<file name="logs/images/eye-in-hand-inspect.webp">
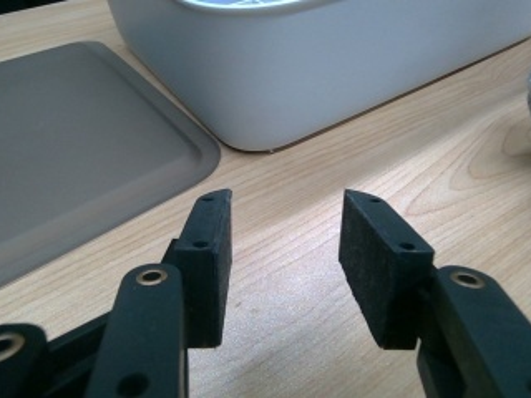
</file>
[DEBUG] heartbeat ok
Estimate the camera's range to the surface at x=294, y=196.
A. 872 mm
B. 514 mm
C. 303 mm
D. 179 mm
D.
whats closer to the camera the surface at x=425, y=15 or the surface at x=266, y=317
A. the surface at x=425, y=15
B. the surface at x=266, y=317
B.
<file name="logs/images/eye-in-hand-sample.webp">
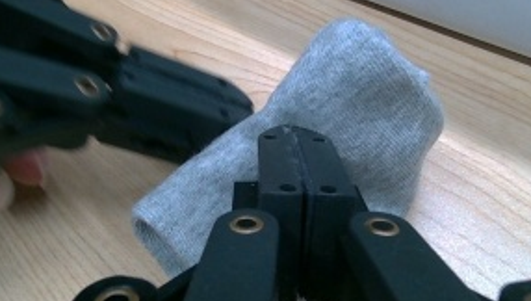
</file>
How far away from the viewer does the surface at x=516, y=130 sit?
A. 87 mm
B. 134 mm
B.
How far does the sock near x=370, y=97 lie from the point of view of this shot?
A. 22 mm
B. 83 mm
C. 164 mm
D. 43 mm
B.
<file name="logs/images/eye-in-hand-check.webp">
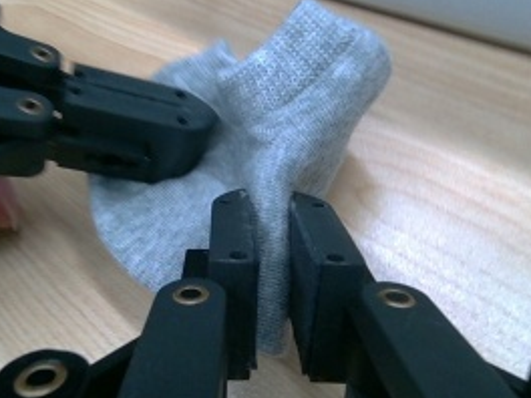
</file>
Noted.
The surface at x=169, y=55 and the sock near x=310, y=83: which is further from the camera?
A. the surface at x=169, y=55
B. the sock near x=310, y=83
A.
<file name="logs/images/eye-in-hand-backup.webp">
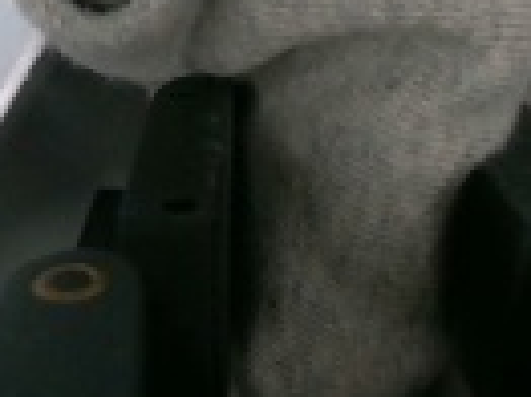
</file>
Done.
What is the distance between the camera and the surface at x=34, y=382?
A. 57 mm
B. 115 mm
A.
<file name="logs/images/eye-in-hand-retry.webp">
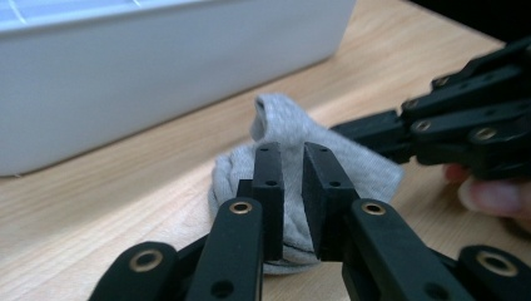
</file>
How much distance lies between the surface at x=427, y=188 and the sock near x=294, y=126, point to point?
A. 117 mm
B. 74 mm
A.
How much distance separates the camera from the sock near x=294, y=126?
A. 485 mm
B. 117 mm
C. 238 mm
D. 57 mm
B.
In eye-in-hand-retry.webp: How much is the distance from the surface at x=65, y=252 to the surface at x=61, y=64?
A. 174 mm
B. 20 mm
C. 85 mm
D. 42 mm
C.
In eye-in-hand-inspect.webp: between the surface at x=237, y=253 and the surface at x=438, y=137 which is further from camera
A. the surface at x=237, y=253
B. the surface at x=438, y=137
B.
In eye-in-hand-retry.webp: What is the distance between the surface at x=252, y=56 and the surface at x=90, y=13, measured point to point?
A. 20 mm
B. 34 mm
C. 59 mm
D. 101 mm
D.
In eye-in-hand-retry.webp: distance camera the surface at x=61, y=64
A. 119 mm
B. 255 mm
A.
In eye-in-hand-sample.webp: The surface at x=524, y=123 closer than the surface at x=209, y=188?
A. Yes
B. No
B.
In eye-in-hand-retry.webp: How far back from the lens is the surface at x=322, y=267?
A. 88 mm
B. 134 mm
B.
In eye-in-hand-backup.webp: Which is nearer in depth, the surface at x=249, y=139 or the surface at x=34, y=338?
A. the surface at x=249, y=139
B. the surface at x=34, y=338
B.
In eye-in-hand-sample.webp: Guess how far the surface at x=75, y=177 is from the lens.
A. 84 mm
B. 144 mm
B.
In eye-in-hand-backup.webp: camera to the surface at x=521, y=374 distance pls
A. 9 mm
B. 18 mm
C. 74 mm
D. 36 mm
C.
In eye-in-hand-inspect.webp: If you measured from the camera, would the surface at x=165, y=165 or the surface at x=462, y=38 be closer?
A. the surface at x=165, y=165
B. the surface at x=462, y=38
A.
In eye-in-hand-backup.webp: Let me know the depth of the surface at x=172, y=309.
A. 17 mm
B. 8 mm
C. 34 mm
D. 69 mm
D.
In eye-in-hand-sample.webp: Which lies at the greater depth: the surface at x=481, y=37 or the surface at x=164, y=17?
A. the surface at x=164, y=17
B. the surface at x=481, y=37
A.
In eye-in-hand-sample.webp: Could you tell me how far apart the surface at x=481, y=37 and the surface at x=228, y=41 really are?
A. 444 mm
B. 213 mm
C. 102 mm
C.
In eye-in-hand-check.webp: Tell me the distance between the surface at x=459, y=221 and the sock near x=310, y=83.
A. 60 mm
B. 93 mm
A.
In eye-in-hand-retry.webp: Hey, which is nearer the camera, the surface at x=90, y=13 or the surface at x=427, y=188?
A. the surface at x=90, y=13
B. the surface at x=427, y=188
A.
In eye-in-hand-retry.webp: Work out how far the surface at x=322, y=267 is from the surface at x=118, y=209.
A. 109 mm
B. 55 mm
A.
